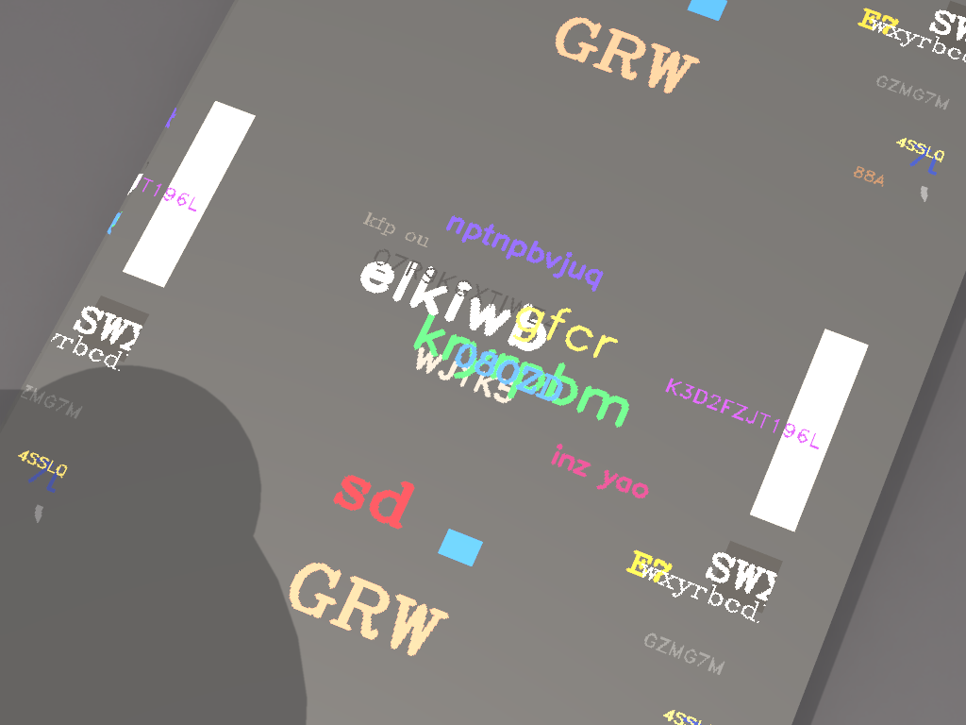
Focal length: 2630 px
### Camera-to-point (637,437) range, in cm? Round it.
45 cm

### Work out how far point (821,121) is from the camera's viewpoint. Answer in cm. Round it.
48 cm

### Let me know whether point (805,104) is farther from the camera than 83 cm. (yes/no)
No

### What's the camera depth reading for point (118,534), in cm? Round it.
44 cm

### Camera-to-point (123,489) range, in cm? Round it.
45 cm

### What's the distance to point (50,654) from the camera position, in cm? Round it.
44 cm

